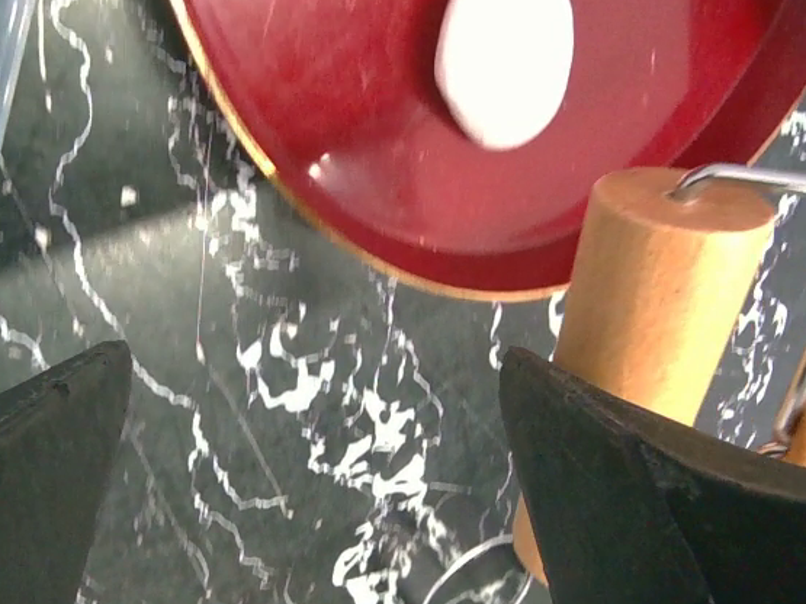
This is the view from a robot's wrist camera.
From the end effector fingertips to the wooden roller at 673,251 it is 7.9 cm.
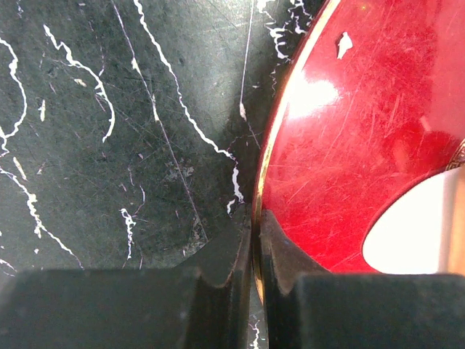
From the end effector fingertips to the tiny white scrap at 346,45 it is 8.3 cm.
